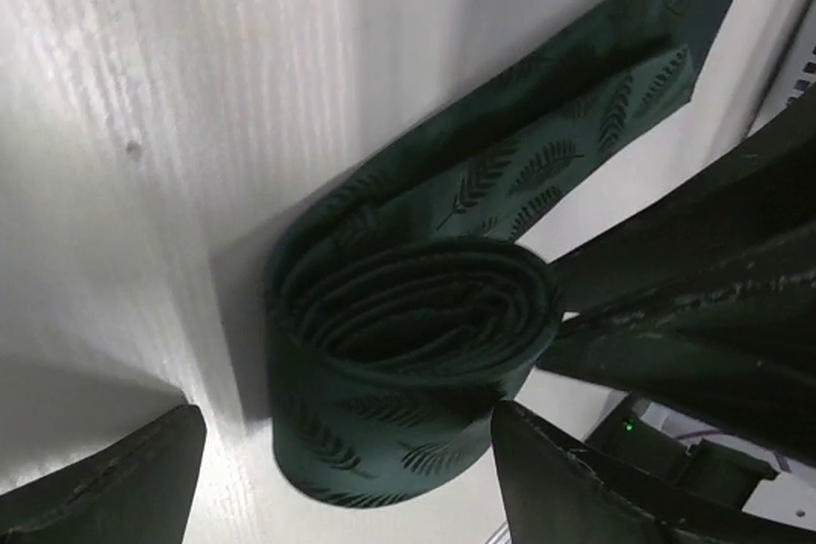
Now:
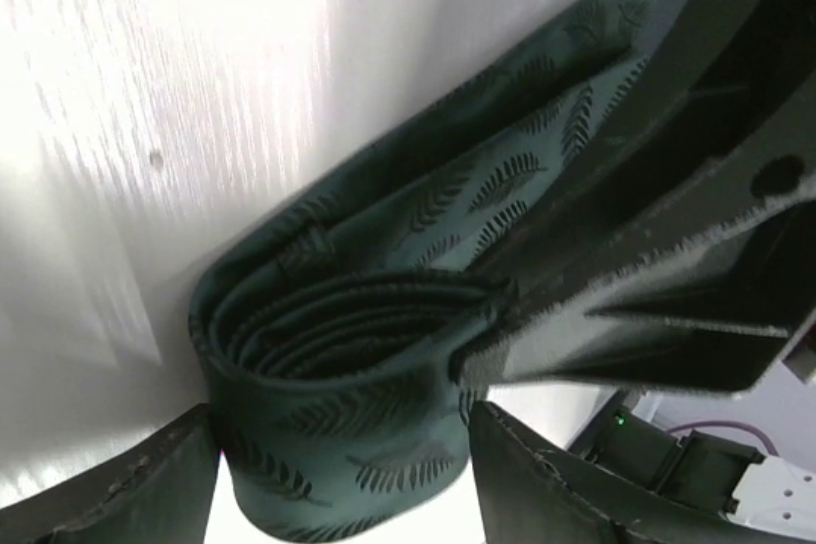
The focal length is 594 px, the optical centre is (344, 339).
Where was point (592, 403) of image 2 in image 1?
[601, 407]
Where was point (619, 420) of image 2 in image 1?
[628, 426]
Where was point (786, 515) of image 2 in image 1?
hidden
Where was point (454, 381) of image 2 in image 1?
moved
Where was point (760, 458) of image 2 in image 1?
[773, 474]
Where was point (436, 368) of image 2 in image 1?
moved
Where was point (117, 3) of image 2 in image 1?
out of view
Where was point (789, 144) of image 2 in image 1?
out of view
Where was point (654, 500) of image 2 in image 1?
on the gripper
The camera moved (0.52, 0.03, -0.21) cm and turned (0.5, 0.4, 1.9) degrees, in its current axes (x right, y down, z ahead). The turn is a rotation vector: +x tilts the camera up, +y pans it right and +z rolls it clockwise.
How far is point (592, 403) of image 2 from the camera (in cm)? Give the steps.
Match in image 1: (601, 407)
Lens distortion: small
Corrected for the turn = (601, 407) rotated by (-0.5, -0.4, -1.9) degrees = (599, 404)
Shift in x = 599 - 592 = 7 px, too small to triangulate
Depth: about 53.2 cm
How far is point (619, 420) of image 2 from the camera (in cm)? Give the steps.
Match in image 1: (628, 426)
Lens distortion: small
Corrected for the turn = (628, 426) rotated by (-0.5, -0.4, -1.9) degrees = (626, 422)
Shift in x = 626 - 619 = 7 px, too small to triangulate
Depth: about 56.3 cm
